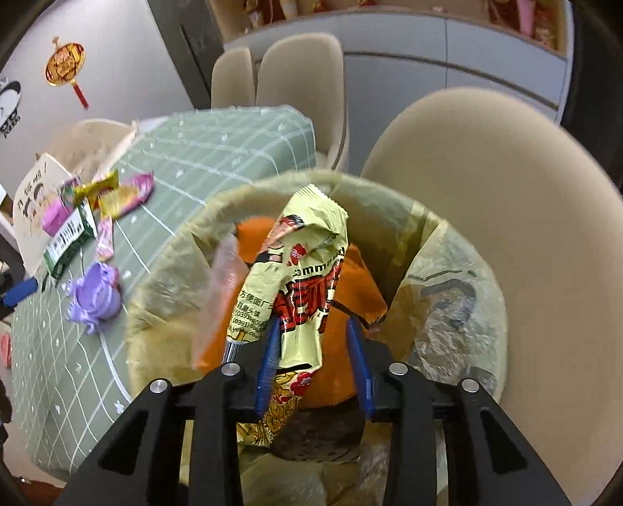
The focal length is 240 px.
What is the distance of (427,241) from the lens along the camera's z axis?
5.43 inches

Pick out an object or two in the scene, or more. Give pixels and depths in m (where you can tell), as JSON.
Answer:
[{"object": "yellow plastic trash bag", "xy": [451, 254], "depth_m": 0.128}, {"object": "beige chair", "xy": [530, 195]}, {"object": "crinkled yellow-and-red snack wrapper", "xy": [304, 274], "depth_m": 0.103}]

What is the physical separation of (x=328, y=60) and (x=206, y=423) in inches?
32.18

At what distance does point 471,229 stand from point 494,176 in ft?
0.133

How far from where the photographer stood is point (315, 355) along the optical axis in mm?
99

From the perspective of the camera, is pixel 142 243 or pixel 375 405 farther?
pixel 142 243

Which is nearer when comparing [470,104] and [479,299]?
[479,299]

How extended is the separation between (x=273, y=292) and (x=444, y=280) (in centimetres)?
9.0

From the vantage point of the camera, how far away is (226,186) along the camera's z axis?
0.881 feet

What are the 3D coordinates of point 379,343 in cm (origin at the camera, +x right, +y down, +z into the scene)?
(2.6, 3.5, 8.8)

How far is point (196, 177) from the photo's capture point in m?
0.302

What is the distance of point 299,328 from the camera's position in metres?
0.101

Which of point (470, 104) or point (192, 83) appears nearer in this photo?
point (470, 104)

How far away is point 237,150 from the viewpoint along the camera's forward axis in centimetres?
31.7

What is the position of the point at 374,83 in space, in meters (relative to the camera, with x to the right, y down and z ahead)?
(0.251, -0.690, 0.793)

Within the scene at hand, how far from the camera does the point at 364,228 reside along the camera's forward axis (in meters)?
0.168

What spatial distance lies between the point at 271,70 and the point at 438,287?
0.942 m

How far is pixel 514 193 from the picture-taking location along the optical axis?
104mm
